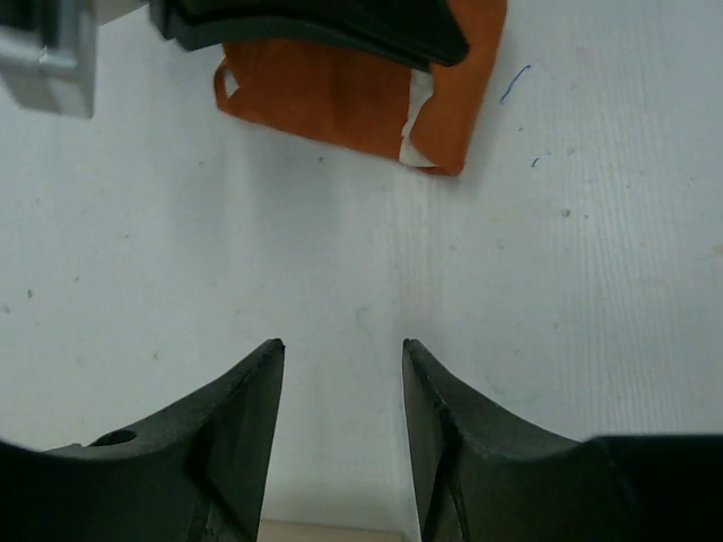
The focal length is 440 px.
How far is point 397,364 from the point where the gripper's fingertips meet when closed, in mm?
104

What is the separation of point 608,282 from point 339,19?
17.5 cm

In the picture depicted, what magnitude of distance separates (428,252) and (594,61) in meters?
0.13

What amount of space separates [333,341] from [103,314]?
17.5 centimetres

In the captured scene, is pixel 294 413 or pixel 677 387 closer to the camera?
pixel 677 387

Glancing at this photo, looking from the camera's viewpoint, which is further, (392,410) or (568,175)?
(392,410)

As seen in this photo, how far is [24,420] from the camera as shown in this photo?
325 mm

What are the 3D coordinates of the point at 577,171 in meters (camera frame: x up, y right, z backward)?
(0.053, 0.107, -0.224)

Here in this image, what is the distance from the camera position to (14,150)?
341 millimetres

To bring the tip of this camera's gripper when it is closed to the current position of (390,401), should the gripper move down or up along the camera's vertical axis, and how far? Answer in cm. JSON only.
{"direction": "down", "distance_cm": 4.6}

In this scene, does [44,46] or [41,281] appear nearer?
[44,46]

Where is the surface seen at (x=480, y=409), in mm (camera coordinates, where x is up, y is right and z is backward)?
(-27, 23, -88)

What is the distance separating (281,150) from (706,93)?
0.741 ft

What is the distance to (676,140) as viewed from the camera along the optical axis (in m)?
0.21

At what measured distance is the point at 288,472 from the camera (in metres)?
0.26

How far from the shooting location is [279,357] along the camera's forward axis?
0.452 ft

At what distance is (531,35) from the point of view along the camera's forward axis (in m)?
0.23

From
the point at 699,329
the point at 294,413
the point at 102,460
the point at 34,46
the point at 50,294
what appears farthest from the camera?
the point at 50,294

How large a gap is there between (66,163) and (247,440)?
0.33 metres

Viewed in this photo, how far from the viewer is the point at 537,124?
9.09 inches

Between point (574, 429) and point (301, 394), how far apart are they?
0.492ft

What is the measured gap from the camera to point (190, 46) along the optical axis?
0.592 ft

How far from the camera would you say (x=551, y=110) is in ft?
0.75

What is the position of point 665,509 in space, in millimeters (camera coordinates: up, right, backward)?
(-17, 21, -31)

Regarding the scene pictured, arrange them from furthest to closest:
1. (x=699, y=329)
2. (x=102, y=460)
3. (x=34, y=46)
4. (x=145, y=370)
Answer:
(x=145, y=370) > (x=699, y=329) > (x=34, y=46) > (x=102, y=460)

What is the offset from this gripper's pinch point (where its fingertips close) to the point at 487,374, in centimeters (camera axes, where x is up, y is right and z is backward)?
(-2.8, 7.1, -8.4)

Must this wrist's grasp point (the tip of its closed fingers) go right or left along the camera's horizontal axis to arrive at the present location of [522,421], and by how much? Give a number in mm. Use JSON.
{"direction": "right", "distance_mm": 37}
